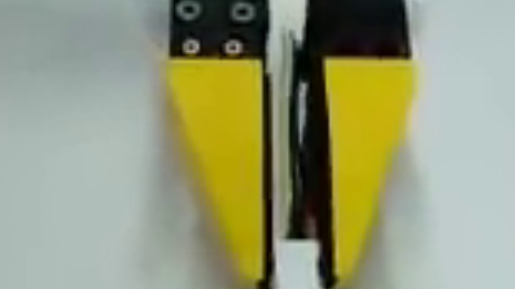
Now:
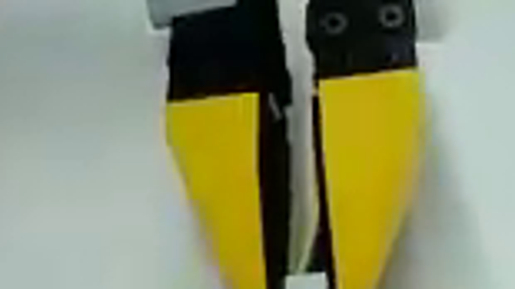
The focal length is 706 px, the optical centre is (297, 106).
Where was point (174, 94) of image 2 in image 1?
[176, 53]
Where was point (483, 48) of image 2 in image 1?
[456, 53]
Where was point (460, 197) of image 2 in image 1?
[428, 192]
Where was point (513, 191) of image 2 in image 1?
[481, 189]
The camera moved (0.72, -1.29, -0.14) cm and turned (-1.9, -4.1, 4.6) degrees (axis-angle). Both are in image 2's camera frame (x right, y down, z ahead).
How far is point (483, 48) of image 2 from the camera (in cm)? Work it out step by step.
Match in image 1: (456, 53)
Lens distortion: too large to triangulate
Estimated depth ≈ 28.6 cm
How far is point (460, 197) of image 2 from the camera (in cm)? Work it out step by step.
Match in image 1: (428, 192)
Lens distortion: small
Corrected for the turn = (428, 192) rotated by (1.9, 4.1, -4.6) degrees = (486, 157)
Disparity in y = 157 - 197 = -40 px
Pixels from centre = 157 - 106 = 51 px
Depth = (focal length * move down - pixels from centre * move ahead) / disparity = (706 * (-1.29) - 51 * (-0.14)) / (-40) = (-910.74 - (-7.14)) / (-40) = -903.6 / (-40) = 22.6 cm
